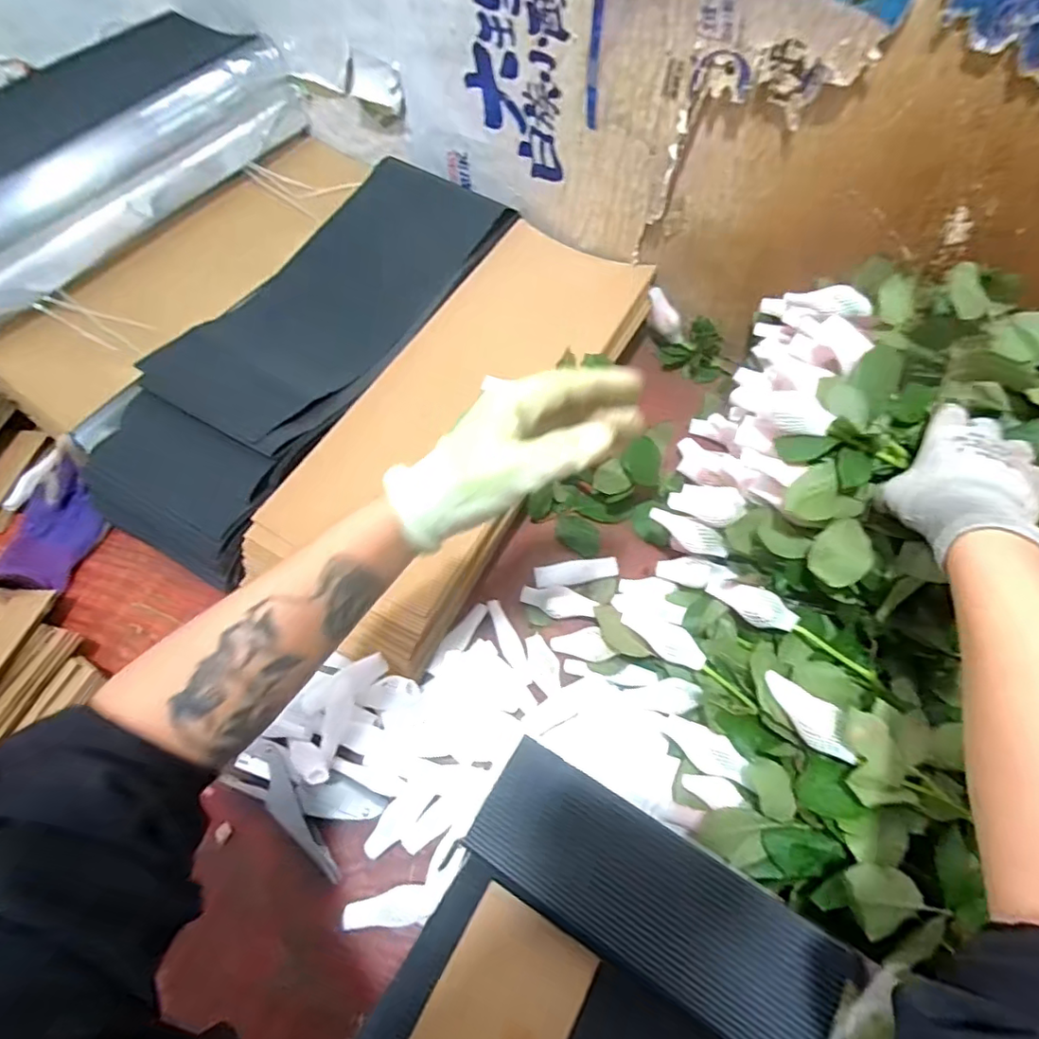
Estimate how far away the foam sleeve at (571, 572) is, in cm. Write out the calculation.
Edges: (534, 579), (618, 567)
Real size ≈ 9.3 cm
Apparent size = √((618 − 534)² + (579 − 567)²) = 85 px
Focal length ≈ 550 px
Depth = focal length × real size ÷ apparent size = 550 × 9.3 ÷ 85 = 60.2 cm
